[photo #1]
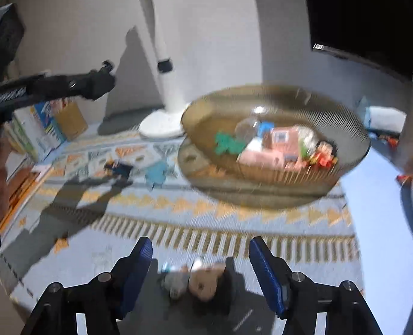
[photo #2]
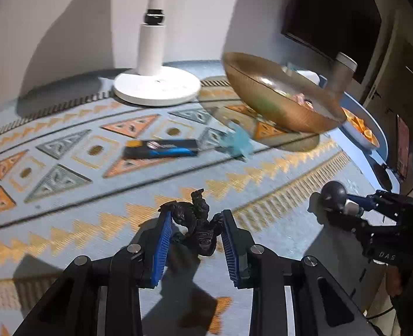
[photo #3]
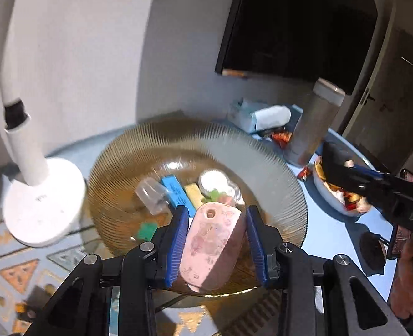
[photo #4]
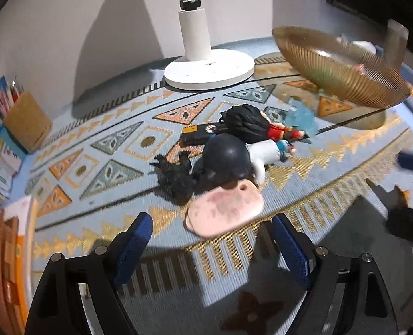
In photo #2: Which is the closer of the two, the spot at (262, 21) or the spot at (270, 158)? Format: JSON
{"answer": "spot at (270, 158)"}

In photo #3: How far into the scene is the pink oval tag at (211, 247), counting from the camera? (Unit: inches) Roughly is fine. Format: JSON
{"answer_in": 4}

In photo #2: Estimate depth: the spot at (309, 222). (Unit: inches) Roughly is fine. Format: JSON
{"answer_in": 7}

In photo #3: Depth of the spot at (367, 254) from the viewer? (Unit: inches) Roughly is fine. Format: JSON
{"answer_in": 10}

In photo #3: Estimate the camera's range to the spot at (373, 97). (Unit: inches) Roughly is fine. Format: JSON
{"answer_in": 46}

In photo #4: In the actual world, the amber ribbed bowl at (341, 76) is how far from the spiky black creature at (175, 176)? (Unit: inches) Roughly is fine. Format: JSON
{"answer_in": 8}

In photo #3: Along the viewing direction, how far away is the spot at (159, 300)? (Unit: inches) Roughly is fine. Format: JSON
{"answer_in": 7}

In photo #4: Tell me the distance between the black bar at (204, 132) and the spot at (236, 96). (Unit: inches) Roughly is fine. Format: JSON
{"answer_in": 3}

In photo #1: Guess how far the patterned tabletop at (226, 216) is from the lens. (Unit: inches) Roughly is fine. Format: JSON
{"answer_in": 8}

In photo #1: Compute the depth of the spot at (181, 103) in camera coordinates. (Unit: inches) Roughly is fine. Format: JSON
{"answer_in": 16}

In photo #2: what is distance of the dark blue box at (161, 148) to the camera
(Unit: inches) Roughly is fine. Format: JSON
{"answer_in": 7}

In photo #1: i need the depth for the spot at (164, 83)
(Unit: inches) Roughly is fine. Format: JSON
{"answer_in": 15}

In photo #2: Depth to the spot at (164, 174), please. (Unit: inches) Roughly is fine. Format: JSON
{"answer_in": 7}

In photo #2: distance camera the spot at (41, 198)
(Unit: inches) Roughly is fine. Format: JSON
{"answer_in": 5}

